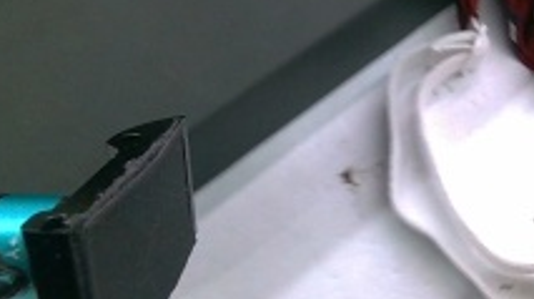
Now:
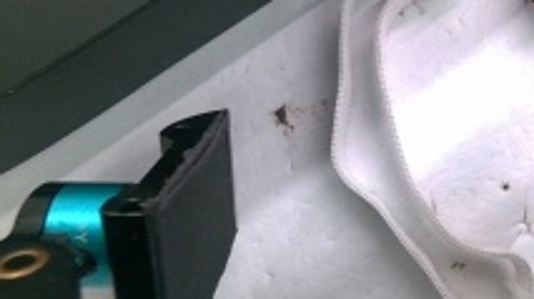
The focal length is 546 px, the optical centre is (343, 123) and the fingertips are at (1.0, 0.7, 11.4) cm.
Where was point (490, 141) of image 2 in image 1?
[521, 184]
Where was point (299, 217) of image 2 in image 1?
[367, 255]
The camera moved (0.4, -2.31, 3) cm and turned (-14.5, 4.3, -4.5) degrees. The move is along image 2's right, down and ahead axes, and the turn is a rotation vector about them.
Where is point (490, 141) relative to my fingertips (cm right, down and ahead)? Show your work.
Match in image 1: (521, 184)
Lens distortion: small
With the camera's turn undone = (521, 184) rotated by (14.5, -4.3, 4.5) degrees = (477, 57)
Shift in y = 57 − 141 = -84 px
Pixels from centre = 57 − 123 = -66 px
Depth = (focal length × move down − pixels from centre × move ahead) / shift = (546 × (-2.31) − (-66) × 3) / (-84) = (-1261.26 − (-198)) / (-84) = -1063.26 / (-84) = 12.7 cm
Right of the camera = (x − centre x) × depth / focal length = (490 − 343) × 12.7 / 546 = 3.4 cm
Down from the camera = (y − centre y) × depth / focal length = (141 − 123) × 12.7 / 546 = 0.4 cm
Offset = (right, down, depth) − fingertips = (3.4, 0.4, 12.7) − (1.0, 0.7, 11.4) = (2.4, -0.3, 1.3) cm
If I closed now, would that point be between the fingertips? maybe
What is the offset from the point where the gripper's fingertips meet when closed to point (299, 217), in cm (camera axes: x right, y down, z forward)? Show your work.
Match in image 1: (367, 255)
Lens distortion: small
With the camera's turn undone = (367, 255) rotated by (14.5, -4.3, 4.5) degrees = (321, 114)
Shift in y = 114 − 217 = -103 px
Pixels from centre = 114 − 123 = -9 px
Depth = (focal length × move down − pixels from centre × move ahead) / shift = (546 × (-2.31) − (-9) × 3) / (-103) = (-1261.26 − (-27)) / (-103) = -1234.26 / (-103) = 12.0 cm
Right of the camera = (x − centre x) × depth / focal length = (299 − 343) × 12.0 / 546 = -1.0 cm
Down from the camera = (y − centre y) × depth / focal length = (217 − 123) × 12.0 / 546 = 2.1 cm
Offset = (right, down, depth) − fingertips = (-1.0, 2.1, 12.0) − (1.0, 0.7, 11.4) = (-2.0, 1.4, 0.6) cm
If I closed now, would that point be between the fingertips? maybe
